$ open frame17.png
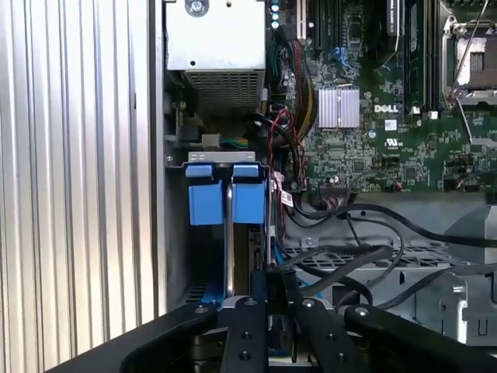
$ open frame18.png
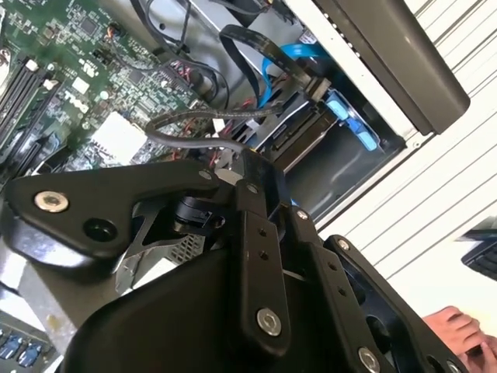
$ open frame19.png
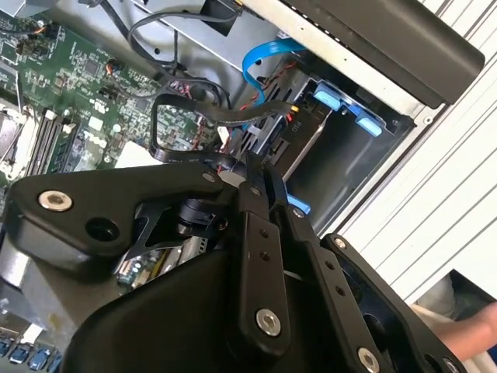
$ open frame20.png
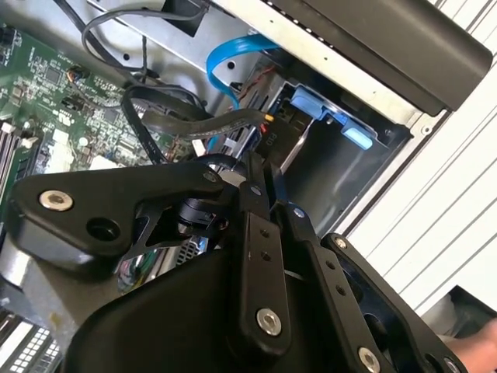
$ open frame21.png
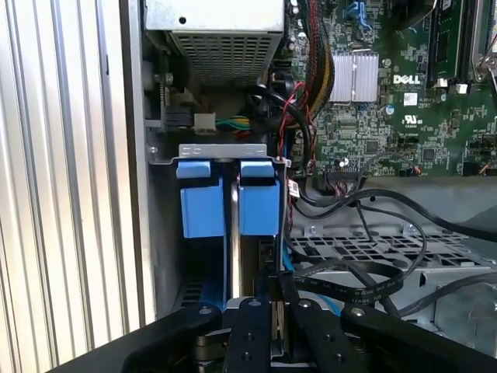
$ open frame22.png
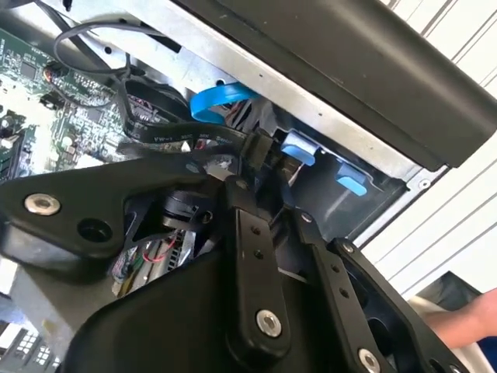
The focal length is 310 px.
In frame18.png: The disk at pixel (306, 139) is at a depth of 216 mm.
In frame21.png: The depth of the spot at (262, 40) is 150 mm.
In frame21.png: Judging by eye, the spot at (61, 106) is 294 mm from the camera.
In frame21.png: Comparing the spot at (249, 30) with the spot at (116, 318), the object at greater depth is the spot at (116, 318).
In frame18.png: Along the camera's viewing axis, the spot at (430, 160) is 387 mm out.
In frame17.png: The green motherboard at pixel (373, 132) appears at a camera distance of 332 mm.
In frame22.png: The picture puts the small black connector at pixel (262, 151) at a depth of 125 mm.
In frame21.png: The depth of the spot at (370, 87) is 285 mm.
